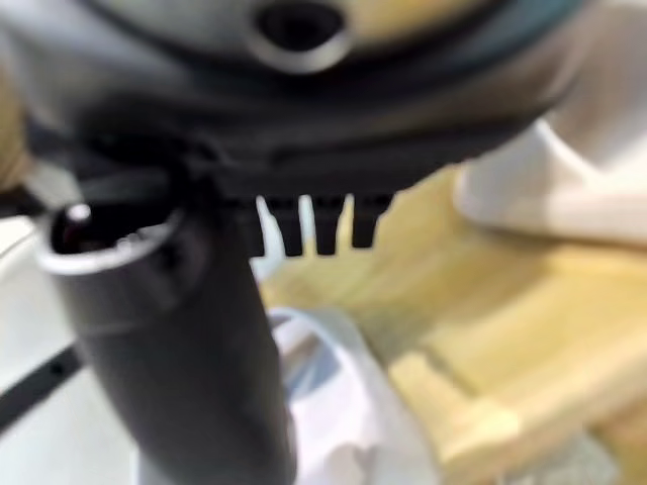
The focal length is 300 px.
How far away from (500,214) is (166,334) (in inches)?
7.28

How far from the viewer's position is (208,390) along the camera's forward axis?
0.228 ft

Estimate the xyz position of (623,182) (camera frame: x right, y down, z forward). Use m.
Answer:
(0.135, -0.032, 0.135)

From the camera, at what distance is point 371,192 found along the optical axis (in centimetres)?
7.4

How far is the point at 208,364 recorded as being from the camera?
0.222ft

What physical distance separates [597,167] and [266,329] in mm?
175

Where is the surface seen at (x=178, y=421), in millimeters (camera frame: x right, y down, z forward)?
(-34, 39, 70)

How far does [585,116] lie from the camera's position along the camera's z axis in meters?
0.163

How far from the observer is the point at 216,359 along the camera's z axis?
6.9cm

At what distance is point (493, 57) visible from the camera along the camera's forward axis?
0.042 m

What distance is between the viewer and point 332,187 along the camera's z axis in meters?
0.071

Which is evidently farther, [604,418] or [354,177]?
[604,418]

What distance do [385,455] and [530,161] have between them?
167 mm

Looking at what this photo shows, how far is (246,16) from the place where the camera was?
0.125 feet

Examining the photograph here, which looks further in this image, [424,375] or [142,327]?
[424,375]

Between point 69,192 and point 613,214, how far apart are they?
0.350 metres

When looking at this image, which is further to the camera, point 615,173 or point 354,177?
point 615,173

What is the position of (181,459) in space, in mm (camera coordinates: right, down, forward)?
(-36, 52, 76)

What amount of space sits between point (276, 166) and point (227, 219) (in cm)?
1.8

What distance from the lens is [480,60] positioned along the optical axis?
4.2 cm

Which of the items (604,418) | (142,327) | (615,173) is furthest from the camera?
(615,173)

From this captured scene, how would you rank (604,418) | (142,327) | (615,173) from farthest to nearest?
(615,173), (604,418), (142,327)

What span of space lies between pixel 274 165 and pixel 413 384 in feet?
0.471
